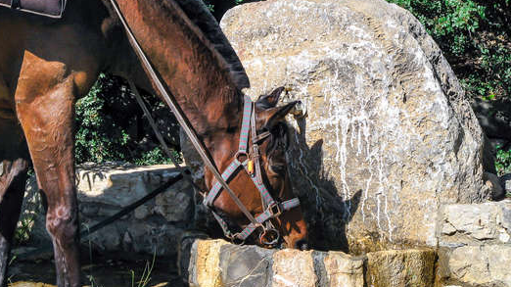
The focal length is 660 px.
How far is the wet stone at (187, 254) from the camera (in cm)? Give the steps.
Endpoints: (202, 234), (184, 282)
Real size ≈ 34.1 cm
Size in the image = √((202 − 184)² + (282 − 234)²) = 51 px
Depth = focal length × real size / size in the image = 660 × 34.1 / 51 = 441.3 cm
